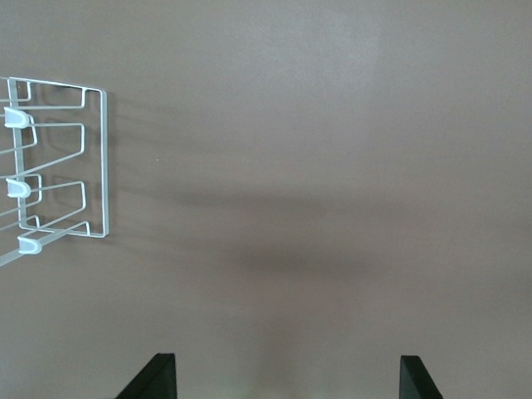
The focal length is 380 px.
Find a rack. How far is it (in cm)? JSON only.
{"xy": [51, 117], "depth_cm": 56.0}
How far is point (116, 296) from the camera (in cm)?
64.4
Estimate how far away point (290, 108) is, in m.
0.56
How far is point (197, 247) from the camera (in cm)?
61.8
